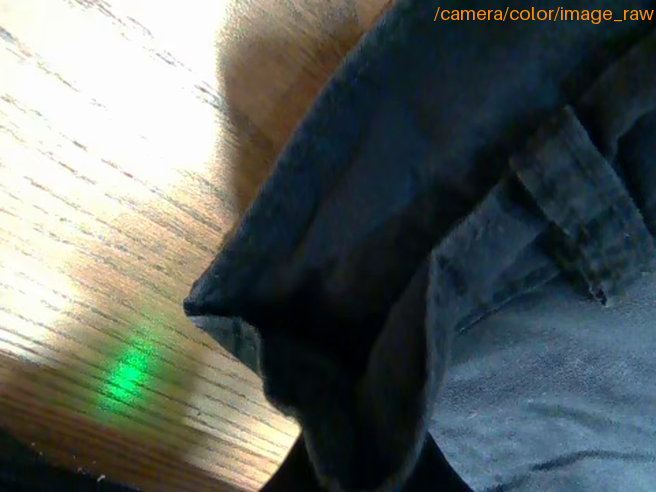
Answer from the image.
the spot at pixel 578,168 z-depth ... 75mm
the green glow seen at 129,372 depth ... 115mm
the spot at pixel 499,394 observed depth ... 118mm
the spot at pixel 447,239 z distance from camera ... 86mm
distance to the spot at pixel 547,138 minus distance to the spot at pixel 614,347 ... -31mm
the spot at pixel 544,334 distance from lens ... 102mm
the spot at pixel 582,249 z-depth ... 83mm
